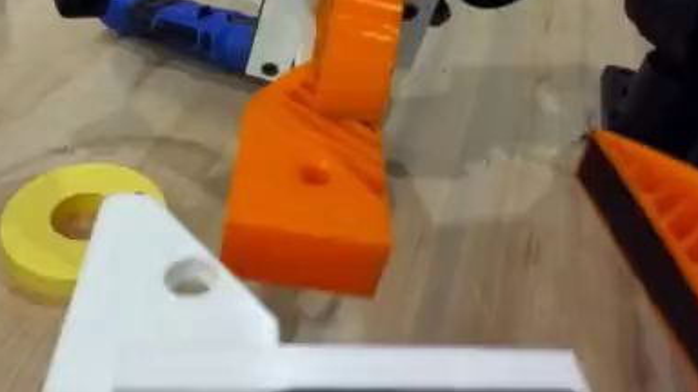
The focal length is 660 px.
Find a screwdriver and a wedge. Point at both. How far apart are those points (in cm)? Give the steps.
Screwdriver: pixel (180, 28), depth ≈ 51.0 cm
Wedge: pixel (317, 155), depth ≈ 17.0 cm
Gap in the image plane ≈ 11.4 cm
Depth gap = 51.0 - 17.0 = 34.0 cm
Straight-line distance = √(gap in the image plane² + depth gap²) = √(11.4² + 34.0²) = 35.9 cm
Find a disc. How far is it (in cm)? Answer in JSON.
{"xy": [71, 220], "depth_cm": 37.4}
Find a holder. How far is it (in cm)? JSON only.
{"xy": [162, 300], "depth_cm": 12.4}
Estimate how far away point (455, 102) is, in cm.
51.7
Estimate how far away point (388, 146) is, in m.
0.463
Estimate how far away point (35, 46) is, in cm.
52.5
